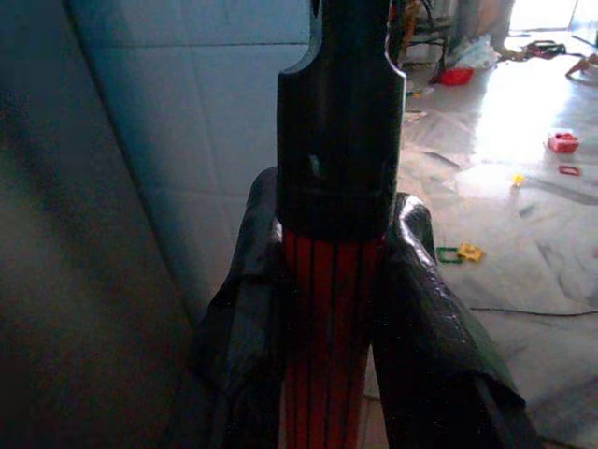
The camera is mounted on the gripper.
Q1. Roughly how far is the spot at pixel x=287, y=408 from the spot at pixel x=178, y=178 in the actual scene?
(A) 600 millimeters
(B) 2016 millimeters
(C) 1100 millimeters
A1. A

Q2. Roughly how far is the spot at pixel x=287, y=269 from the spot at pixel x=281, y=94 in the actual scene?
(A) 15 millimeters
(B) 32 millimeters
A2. B

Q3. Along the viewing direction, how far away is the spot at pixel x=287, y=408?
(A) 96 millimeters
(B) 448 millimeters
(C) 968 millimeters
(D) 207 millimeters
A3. A

